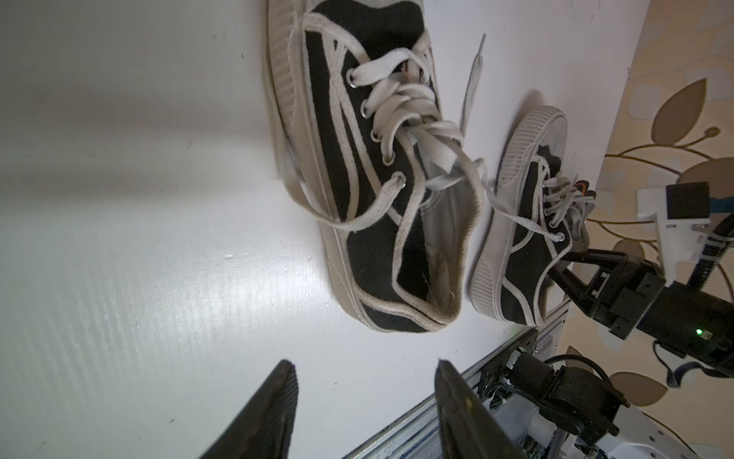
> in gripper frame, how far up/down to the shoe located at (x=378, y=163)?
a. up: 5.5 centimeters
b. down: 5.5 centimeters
a. up: 5.5 centimeters
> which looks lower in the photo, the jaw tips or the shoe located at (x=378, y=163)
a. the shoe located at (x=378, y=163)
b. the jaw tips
b. the jaw tips
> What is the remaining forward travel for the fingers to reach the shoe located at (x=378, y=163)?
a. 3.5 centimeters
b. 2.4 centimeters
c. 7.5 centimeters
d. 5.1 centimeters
c. 7.5 centimeters
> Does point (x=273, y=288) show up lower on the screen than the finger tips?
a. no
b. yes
a. no
